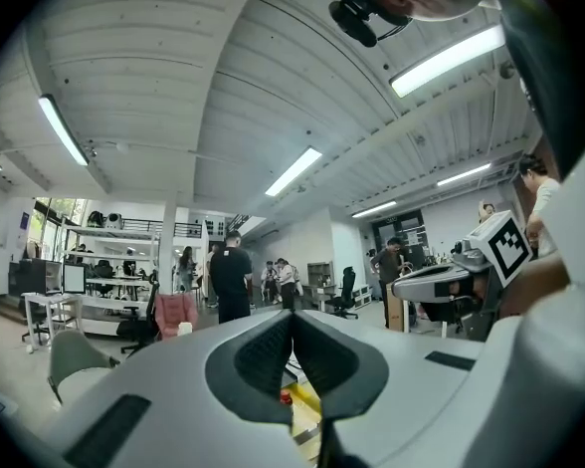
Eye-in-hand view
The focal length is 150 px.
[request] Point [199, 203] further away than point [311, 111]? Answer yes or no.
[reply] Yes.
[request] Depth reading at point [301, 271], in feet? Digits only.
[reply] 15.1
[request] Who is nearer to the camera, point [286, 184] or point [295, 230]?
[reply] point [286, 184]
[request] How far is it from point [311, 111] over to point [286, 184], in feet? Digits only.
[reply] 3.5
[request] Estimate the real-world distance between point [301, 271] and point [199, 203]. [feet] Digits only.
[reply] 11.1
